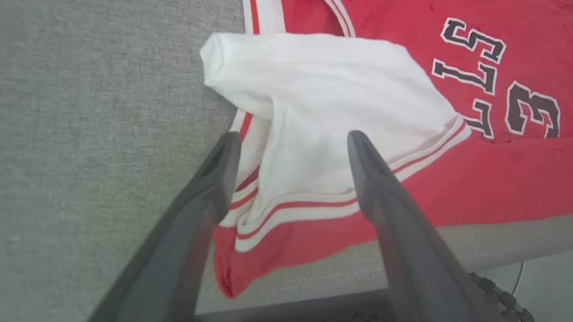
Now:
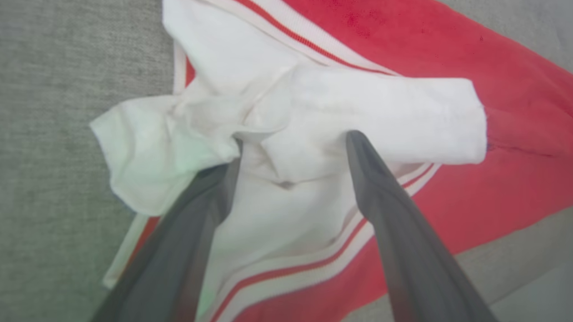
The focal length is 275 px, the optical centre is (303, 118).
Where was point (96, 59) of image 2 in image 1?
[208, 8]
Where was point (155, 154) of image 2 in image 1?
[246, 69]
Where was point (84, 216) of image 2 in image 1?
[199, 107]
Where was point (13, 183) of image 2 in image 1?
[159, 80]
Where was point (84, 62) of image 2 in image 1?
[201, 9]
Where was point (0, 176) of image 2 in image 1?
[152, 74]
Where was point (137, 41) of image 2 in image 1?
out of view
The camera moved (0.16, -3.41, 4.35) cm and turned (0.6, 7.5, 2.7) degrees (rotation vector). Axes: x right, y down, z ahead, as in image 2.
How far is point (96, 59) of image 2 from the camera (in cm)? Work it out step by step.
In image 1: (208, 8)
Lens distortion: small
Without the rotation = (208, 8) rotated by (-0.6, -7.5, -2.7) degrees = (161, 11)
Parallax in x = 161 − 96 = 65 px
Pixels from centre = 161 − 303 = -142 px
Depth = (focal length × move right − pixels from centre × move ahead) ÷ parallax = (275 × 0.16 − (-142) × 4.35) ÷ 65 = (44 − (-617.7)) ÷ 65 = 661.7 ÷ 65 = 10.2 cm
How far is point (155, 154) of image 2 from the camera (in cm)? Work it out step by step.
In image 1: (246, 69)
Lens distortion: small
Without the rotation = (246, 69) rotated by (-0.6, -7.5, -2.7) degrees = (205, 74)
Parallax in y = 74 − 154 = -80 px
Pixels from centre = 74 − 118 = -44 px
Depth = (focal length × move down − pixels from centre × move ahead) ÷ parallax = (275 × (-3.41) − (-44) × 4.35) ÷ (-80) = (-937.75 − (-191.4)) ÷ (-80) = -746.35 ÷ (-80) = 9.3 cm
